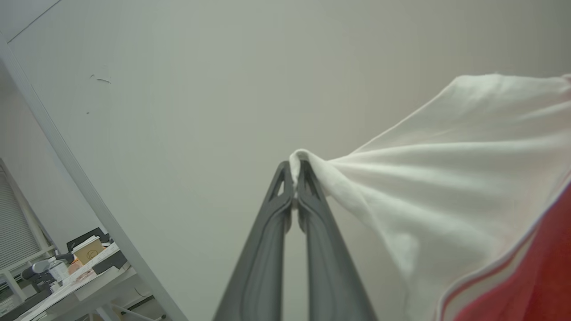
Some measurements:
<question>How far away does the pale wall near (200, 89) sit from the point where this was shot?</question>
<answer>359mm.</answer>
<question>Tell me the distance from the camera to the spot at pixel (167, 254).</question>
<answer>411mm.</answer>
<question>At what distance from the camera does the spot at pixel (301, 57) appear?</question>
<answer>348mm.</answer>
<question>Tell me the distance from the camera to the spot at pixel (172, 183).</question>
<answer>383mm.</answer>
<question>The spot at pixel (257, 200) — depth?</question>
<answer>334mm.</answer>
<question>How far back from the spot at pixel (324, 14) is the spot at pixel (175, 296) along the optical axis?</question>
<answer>82mm.</answer>
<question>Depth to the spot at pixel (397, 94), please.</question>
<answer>358mm.</answer>
